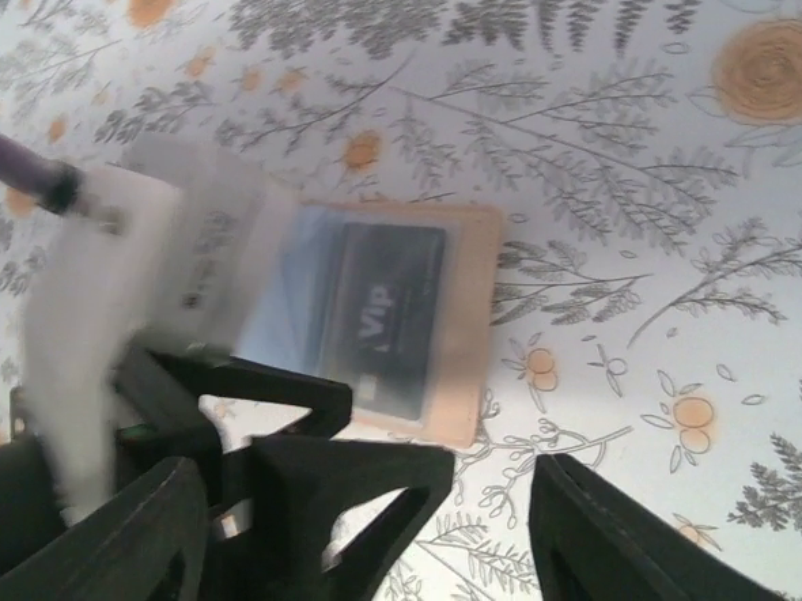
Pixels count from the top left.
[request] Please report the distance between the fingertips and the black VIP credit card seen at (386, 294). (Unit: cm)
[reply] about 18.2cm
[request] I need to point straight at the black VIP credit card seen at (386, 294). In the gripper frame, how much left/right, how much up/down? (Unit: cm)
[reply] right by 0.5cm; down by 5.2cm
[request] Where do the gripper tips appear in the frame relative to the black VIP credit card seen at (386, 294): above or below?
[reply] below
